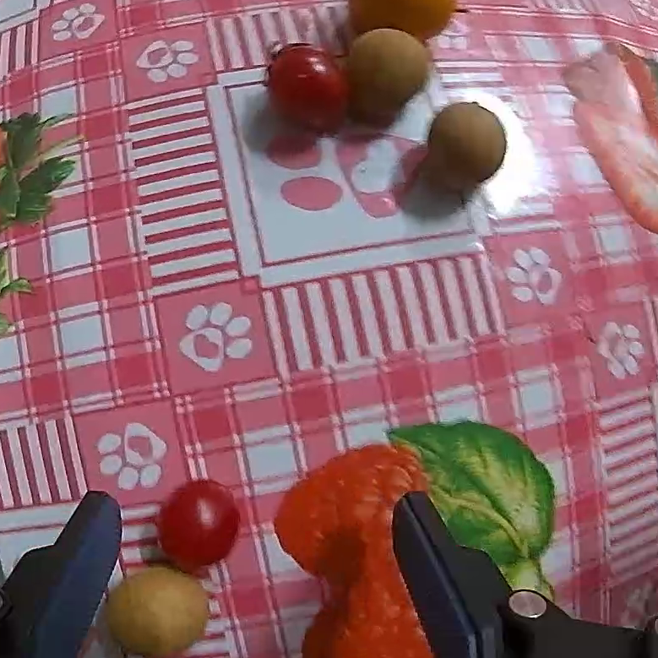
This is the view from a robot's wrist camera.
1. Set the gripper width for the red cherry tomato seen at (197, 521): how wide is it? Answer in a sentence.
To grasp the red cherry tomato seen at (197, 521), the gripper must open about 2.1 centimeters.
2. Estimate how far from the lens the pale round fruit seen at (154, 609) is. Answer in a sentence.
Seen from the camera, the pale round fruit seen at (154, 609) lies at a depth of 11.8 centimeters.
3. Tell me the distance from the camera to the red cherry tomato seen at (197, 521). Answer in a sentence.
The depth of the red cherry tomato seen at (197, 521) is 12.4 centimeters.
